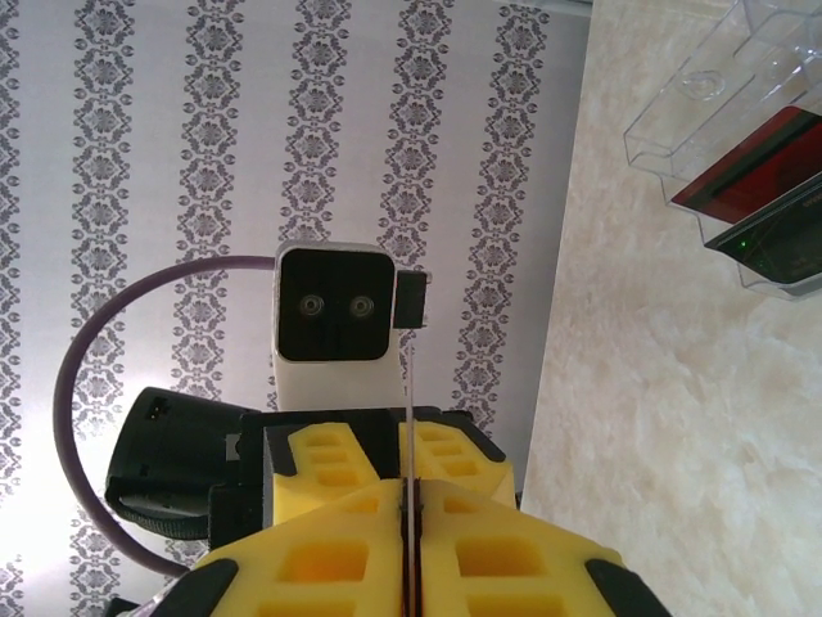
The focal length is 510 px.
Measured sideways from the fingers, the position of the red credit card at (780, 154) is 7.0 inches right.
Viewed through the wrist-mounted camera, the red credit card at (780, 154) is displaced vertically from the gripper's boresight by 1.4 inches up.
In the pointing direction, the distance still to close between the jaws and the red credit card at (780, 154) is 7.1 inches.
